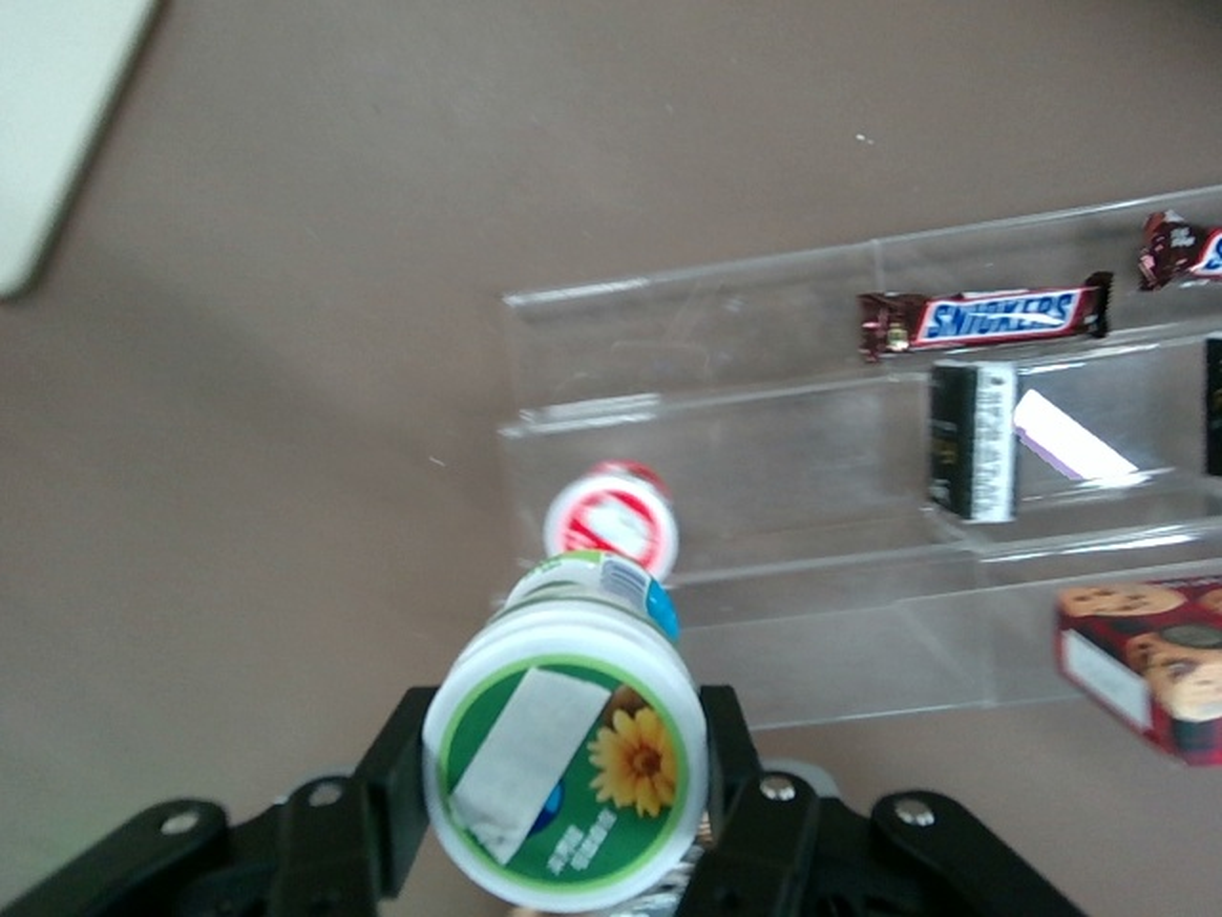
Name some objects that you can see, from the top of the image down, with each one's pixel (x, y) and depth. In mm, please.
Snickers bar: [1175, 249], 415 mm
Snickers bar: [890, 323], 434 mm
black box: [972, 440], 340 mm
white and red bottle: [621, 507], 324 mm
clear plastic tray: [816, 575], 346 mm
red cookie box: [1150, 654], 268 mm

